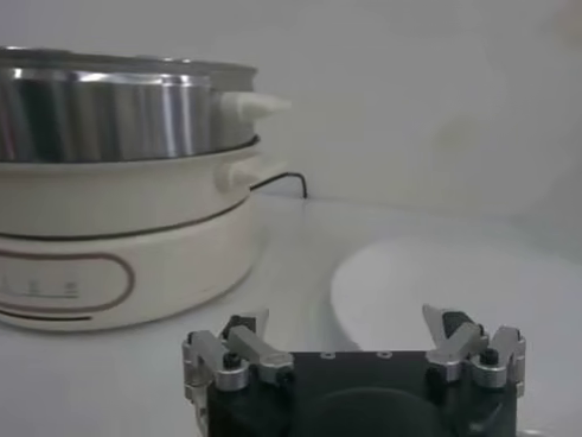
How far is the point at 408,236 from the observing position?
570mm

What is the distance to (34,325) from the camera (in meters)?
0.347

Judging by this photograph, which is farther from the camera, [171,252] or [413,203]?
[413,203]

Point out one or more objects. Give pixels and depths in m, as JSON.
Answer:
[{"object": "steamer", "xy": [101, 120], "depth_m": 0.297}]

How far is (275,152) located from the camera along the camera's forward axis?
0.725 m

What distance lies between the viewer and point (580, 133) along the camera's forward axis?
58.0cm

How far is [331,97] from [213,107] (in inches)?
14.66

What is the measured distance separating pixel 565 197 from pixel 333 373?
654 millimetres

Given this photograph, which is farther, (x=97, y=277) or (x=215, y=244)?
(x=215, y=244)

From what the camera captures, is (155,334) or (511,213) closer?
(155,334)

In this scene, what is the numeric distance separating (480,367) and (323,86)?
60.0cm

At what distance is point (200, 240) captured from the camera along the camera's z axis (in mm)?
362

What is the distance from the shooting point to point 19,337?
0.351 meters

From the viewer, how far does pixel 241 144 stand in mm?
379

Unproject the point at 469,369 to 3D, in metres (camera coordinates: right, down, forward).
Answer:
(0.069, 0.058, 0.144)

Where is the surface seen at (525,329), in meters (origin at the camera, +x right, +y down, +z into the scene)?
(0.219, 0.104, 0.345)

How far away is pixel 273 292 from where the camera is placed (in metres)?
0.419

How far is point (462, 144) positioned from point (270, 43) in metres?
0.366
